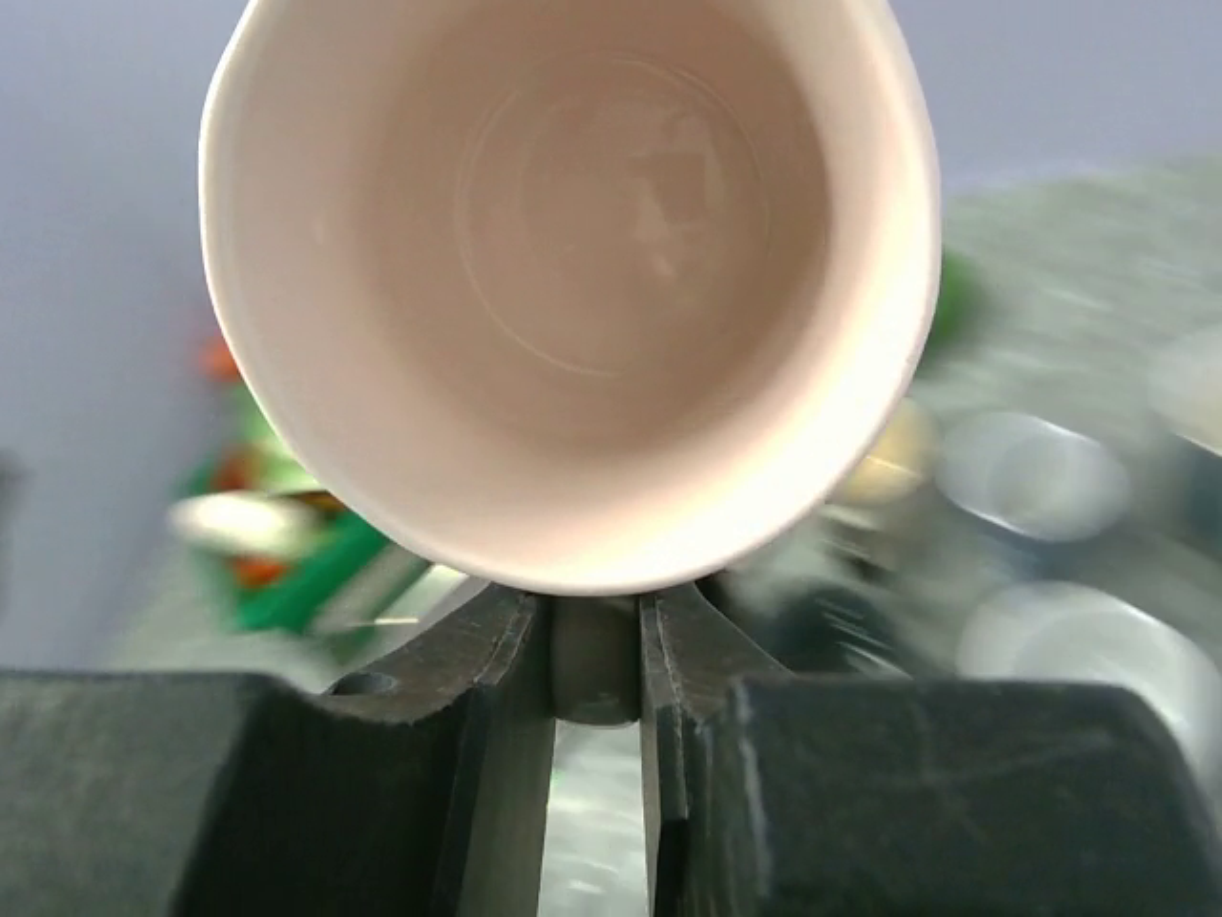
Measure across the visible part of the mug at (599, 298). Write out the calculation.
Real size ≈ 8.6 cm
Edges: (214, 298), (932, 298)
Apparent size = 932 − 214 = 718 px
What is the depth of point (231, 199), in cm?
9.1
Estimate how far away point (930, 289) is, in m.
0.083
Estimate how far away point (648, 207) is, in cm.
13.2
